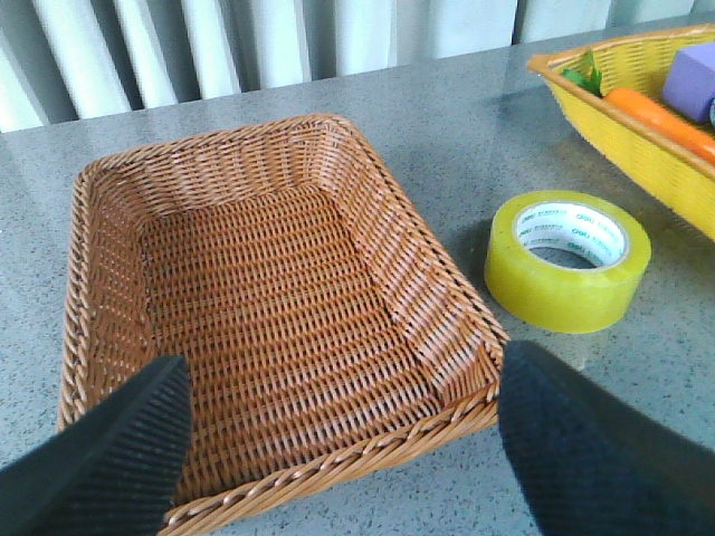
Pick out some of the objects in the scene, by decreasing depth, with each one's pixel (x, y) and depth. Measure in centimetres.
white curtain: [63, 60], 62.8 cm
purple block: [689, 85], 57.7 cm
orange toy carrot: [635, 104], 57.2 cm
yellow basket: [665, 169], 46.3 cm
brown wicker basket: [326, 335], 38.4 cm
yellow tape roll: [543, 294], 38.4 cm

